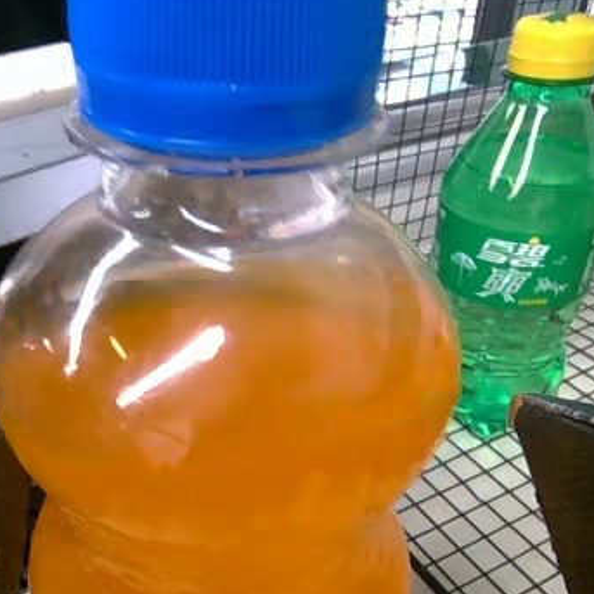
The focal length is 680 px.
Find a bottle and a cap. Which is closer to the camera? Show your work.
Bottle: at (529, 191), depth ≈ 23.5 cm
Cap: at (198, 66), depth ≈ 5.3 cm
Depths: 5.3 < 23.5
Closer to the camera: cap
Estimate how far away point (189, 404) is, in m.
0.07
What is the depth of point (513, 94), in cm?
23.5
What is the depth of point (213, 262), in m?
0.07
